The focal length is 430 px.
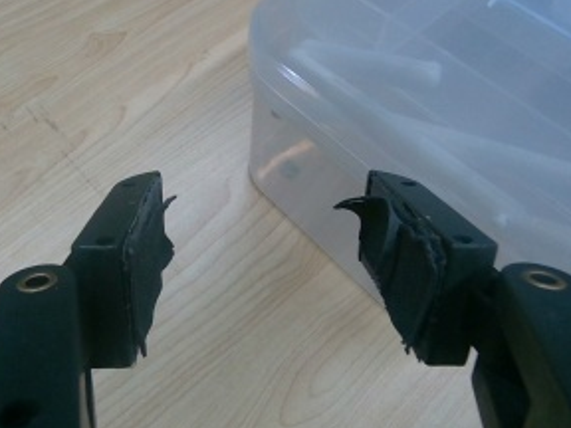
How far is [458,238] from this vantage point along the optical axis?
0.283 ft

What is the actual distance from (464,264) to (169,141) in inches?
9.65

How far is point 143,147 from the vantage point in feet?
0.94

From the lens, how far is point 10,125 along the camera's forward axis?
28.1 centimetres

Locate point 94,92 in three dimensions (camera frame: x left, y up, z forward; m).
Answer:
(0.141, 0.090, 0.302)

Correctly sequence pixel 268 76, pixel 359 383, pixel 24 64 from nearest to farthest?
pixel 268 76
pixel 359 383
pixel 24 64

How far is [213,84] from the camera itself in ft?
1.05

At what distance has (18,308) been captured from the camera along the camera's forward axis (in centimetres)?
6.2

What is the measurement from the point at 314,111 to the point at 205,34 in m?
0.20

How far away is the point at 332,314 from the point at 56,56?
278 millimetres

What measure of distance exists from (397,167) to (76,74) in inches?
10.12

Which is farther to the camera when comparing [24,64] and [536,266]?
[24,64]

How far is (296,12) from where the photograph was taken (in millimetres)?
182

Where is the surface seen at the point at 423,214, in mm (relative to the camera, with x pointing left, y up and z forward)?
(-28, 0, 93)

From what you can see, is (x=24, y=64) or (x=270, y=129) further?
(x=24, y=64)

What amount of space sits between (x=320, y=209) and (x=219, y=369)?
0.10m

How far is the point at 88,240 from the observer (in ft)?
0.25

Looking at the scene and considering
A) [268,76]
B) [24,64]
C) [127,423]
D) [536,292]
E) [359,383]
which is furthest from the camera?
[24,64]

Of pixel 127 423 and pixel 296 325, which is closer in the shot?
pixel 127 423

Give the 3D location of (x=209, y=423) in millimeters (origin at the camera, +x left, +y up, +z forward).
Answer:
(40, -109, 219)

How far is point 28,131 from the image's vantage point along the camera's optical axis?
281 mm

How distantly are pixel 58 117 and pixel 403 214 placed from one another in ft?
0.90

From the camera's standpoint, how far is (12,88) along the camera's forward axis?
11.61 inches
